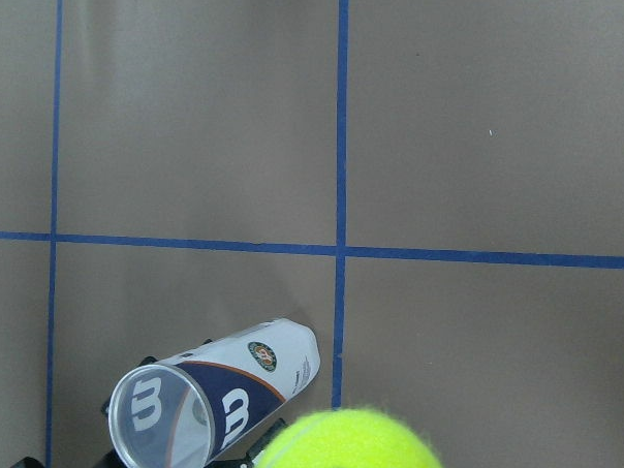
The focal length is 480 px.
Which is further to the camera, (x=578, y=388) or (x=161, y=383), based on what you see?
(x=578, y=388)

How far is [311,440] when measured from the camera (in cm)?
15.5

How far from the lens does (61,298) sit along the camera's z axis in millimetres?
621

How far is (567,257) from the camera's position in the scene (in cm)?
39.8

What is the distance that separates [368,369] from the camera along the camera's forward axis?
1.516 ft

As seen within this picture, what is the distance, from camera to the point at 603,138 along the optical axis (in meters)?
0.388

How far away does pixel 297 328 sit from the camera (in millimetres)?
450

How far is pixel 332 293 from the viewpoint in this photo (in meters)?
0.477

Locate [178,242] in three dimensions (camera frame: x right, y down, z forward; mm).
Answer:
(-155, 10, 550)

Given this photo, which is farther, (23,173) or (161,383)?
(23,173)

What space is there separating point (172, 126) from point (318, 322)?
0.283m

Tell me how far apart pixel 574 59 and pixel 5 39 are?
71.5 cm

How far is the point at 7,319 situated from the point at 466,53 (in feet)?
2.205

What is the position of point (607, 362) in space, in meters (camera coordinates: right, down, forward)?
(0.240, 0.104, 0.386)

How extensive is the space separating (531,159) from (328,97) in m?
0.200

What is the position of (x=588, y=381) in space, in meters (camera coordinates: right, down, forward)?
(0.227, 0.121, 0.391)

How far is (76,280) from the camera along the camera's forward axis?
2.003 ft

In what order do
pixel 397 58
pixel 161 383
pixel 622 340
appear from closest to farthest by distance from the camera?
1. pixel 161 383
2. pixel 622 340
3. pixel 397 58

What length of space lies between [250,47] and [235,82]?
4.0 centimetres

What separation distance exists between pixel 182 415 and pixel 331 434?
0.751 ft

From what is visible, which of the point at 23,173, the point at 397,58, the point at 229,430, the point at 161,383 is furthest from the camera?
the point at 23,173

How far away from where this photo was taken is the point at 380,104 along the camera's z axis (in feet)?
1.507

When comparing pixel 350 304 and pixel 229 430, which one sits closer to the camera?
pixel 229 430
